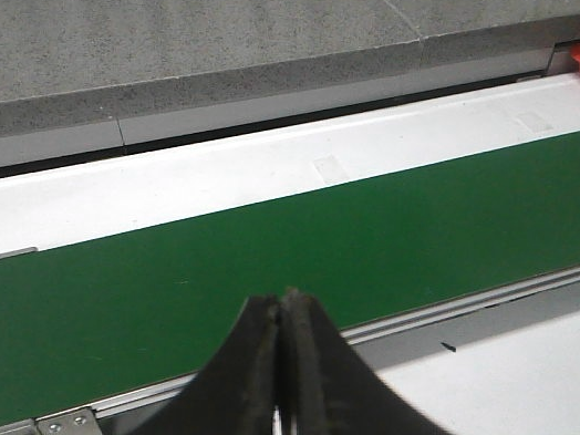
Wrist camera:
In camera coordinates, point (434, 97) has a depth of 73.8 centimeters.
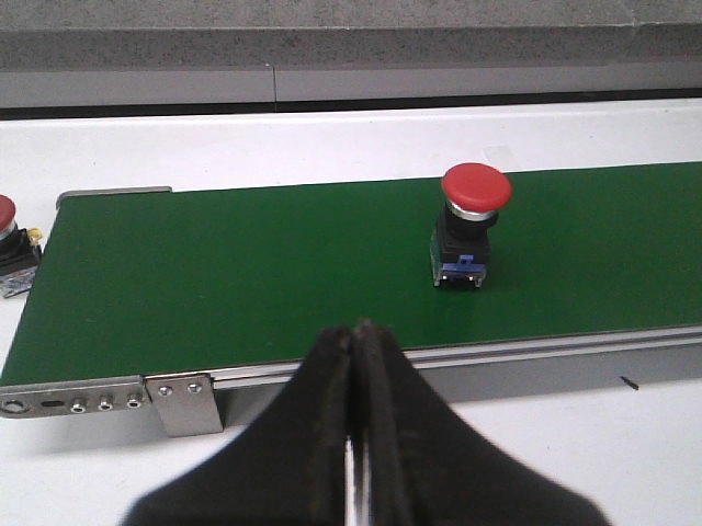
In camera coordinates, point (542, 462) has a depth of 33.4 centimeters.
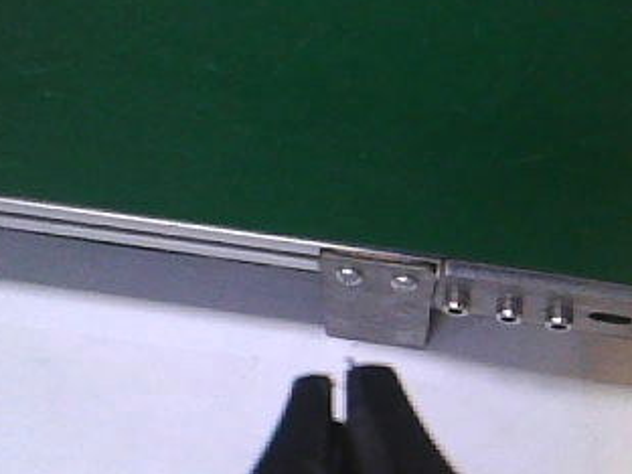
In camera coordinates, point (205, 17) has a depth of 30.6 centimeters.
